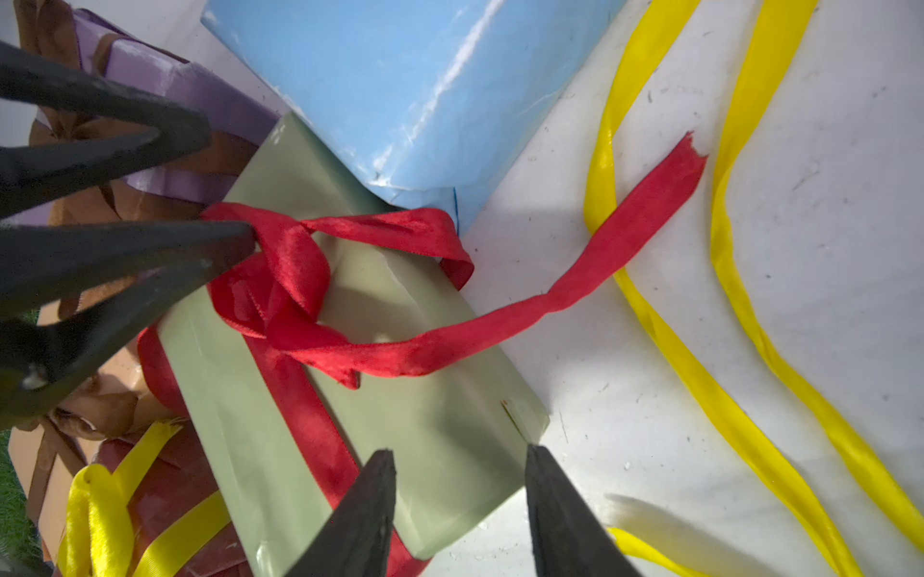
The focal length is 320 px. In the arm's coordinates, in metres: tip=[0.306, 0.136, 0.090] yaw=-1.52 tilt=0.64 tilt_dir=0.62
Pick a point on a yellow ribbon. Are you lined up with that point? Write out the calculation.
Yellow ribbon: pixel (97, 545)
Where the gripper would land if lowered straight down: (471, 450)
Gap right in the image ≈ -0.172 m
Gap up in the image ≈ -0.058 m
Image right, in the arm's axes = (cos(yaw), sin(yaw)) = (cos(-1.52), sin(-1.52)) = (0.051, -0.999)
Image up, in the arm's axes = (-sin(yaw), cos(yaw)) = (0.999, 0.051)
Move = gap right · image right + gap up · image up = -0.172 · (0.051, -0.999) + (-0.058) · (0.999, 0.051) = (-0.067, 0.169) m
New position = tip + move = (0.306, 0.136) + (-0.067, 0.169) = (0.239, 0.305) m
Length of the move = √((-0.067)² + 0.169²) = 0.182 m
Lined up (within 0.02 m)? 0.182 ≥ 0.02, so no
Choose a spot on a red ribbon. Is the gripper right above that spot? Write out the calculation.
Red ribbon: pixel (267, 295)
Where the gripper would land if lowered straight down: (471, 450)
Gap right in the image ≈ -0.073 m
Gap up in the image ≈ 0.047 m
Image right, in the arm's axes = (cos(yaw), sin(yaw)) = (cos(-1.52), sin(-1.52)) = (0.051, -0.999)
Image up, in the arm's axes = (-sin(yaw), cos(yaw)) = (0.999, 0.051)
Move = gap right · image right + gap up · image up = -0.073 · (0.051, -0.999) + 0.047 · (0.999, 0.051) = (0.043, 0.075) m
New position = tip + move = (0.306, 0.136) + (0.043, 0.075) = (0.349, 0.211) m
Length of the move = √(0.043² + 0.075²) = 0.086 m
Lined up (within 0.02 m)? 0.086 ≥ 0.02, so no
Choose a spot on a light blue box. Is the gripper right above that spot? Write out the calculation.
Light blue box: pixel (425, 87)
Where the gripper would land if lowered straight down: (471, 450)
Gap right in the image ≈ -0.010 m
Gap up in the image ≈ 0.108 m
Image right, in the arm's axes = (cos(yaw), sin(yaw)) = (cos(-1.52), sin(-1.52)) = (0.051, -0.999)
Image up, in the arm's axes = (-sin(yaw), cos(yaw)) = (0.999, 0.051)
Move = gap right · image right + gap up · image up = -0.010 · (0.051, -0.999) + 0.108 · (0.999, 0.051) = (0.107, 0.015) m
New position = tip + move = (0.306, 0.136) + (0.107, 0.015) = (0.413, 0.151) m
Length of the move = √(0.107² + 0.015²) = 0.108 m
Lined up (within 0.02 m)? 0.108 ≥ 0.02, so no
